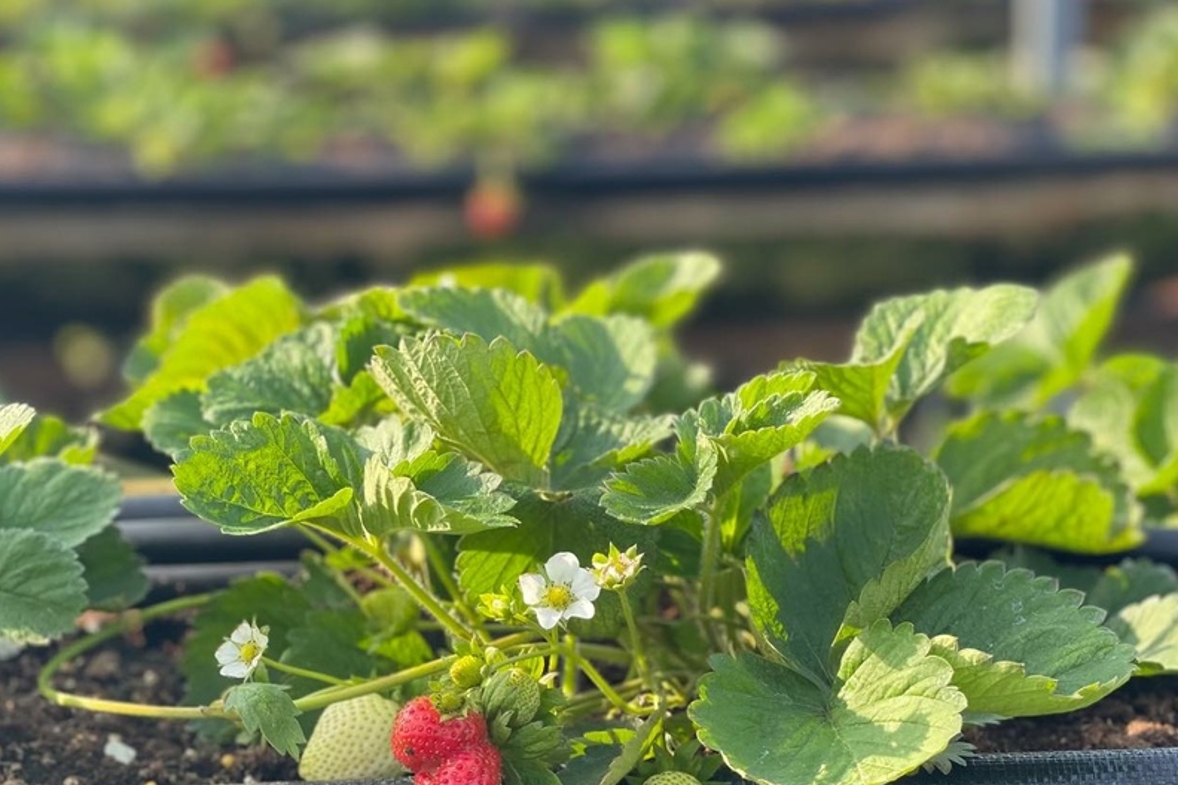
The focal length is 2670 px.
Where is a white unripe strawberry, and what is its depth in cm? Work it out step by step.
Pixel: (351, 742)
Edge pixels: (302, 778), (397, 711)
Size in pixels = sqrt((397 - 302)^2 + (778 - 711)^2) = 116 px
Actual size: about 3.7 cm
Distance = focal length * actual size / size in pixels = 2670 * 3.7 / 116 = 85.2 cm
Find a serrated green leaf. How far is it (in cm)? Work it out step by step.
Pixel: (830, 717)
Edge pixels: (699, 732), (961, 702)
Size in pixels = sqrt((961 - 699)^2 + (732 - 702)^2) = 264 px
Actual size: about 8.0 cm
Distance = focal length * actual size / size in pixels = 2670 * 8.0 / 264 = 80.9 cm
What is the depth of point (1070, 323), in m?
1.084
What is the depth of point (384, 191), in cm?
211.2
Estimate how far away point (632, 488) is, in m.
0.822
